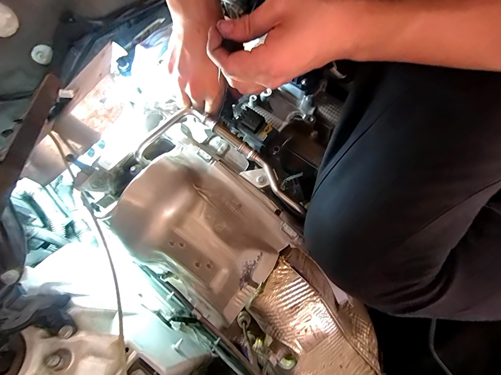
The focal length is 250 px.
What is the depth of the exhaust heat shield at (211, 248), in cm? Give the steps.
Endpoints: (136, 175), (265, 280)
Physical span ≈ 21.3 cm
Span in pixels = √((265 - 136)² + (280 - 175)²) = 166 px
Distance = focal length × physical span / span in pixels = 250 × 21.3 / 166 = 32.1 cm
